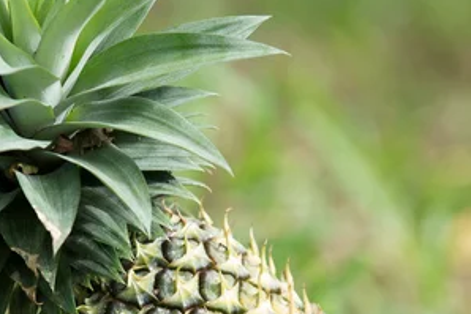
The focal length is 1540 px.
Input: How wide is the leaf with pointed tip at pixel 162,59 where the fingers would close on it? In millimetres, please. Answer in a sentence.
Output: The width across the leaf with pointed tip at pixel 162,59 works out to 21 mm.
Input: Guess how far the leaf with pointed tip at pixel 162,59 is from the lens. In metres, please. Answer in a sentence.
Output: From the viewpoint of this photo, the leaf with pointed tip at pixel 162,59 is 0.711 m away.
